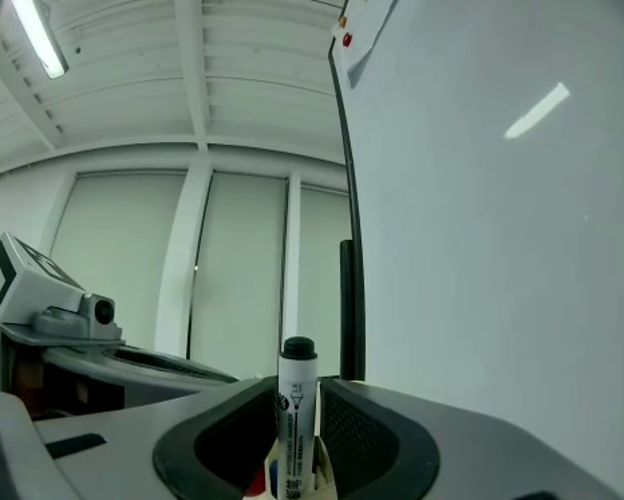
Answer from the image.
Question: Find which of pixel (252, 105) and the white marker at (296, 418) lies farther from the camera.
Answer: Pixel (252, 105).

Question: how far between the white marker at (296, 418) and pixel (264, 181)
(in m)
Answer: Roughly 2.014 m.

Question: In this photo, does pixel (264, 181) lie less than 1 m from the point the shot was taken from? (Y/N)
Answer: N.

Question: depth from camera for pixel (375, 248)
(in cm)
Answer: Roughly 20.3 cm.

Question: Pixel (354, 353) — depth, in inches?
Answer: Roughly 7.9 in.

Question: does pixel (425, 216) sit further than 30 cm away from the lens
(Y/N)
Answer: N.

